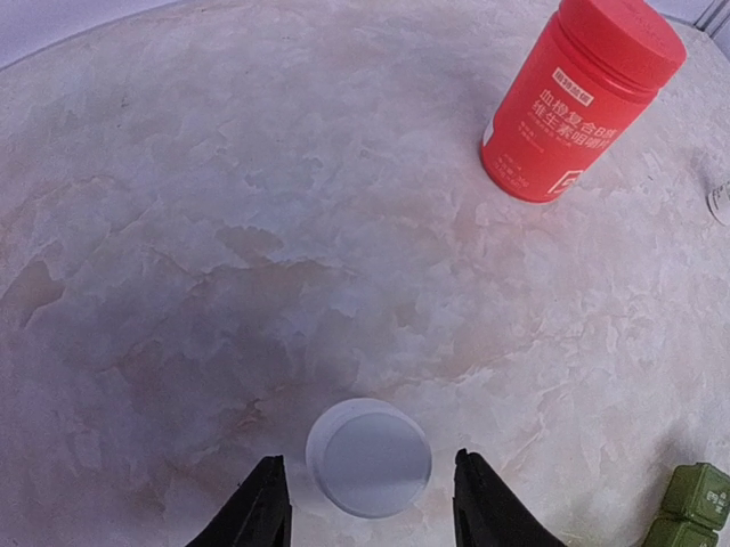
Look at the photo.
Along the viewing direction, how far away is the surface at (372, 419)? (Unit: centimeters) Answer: Estimated at 9.2 cm.
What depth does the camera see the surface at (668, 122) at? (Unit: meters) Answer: Close to 0.248 m.
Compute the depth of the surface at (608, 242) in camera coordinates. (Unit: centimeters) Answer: It's about 19.4 cm away.
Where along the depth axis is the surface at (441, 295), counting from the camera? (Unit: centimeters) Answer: Maybe 17.0 cm.
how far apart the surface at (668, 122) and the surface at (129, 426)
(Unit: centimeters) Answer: Close to 40.5 cm.
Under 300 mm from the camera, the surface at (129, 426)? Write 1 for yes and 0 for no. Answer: 1
